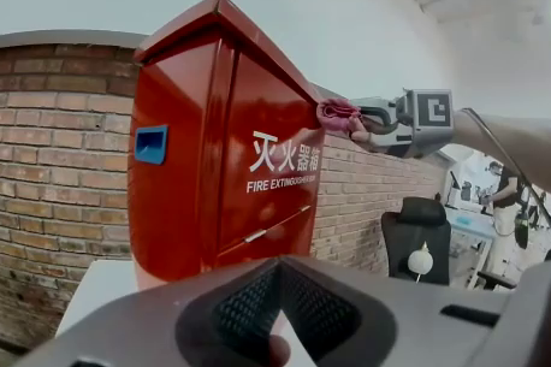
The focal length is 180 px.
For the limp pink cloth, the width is 71 millimetres.
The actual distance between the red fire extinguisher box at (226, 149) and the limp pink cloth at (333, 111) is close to 218 millimetres.
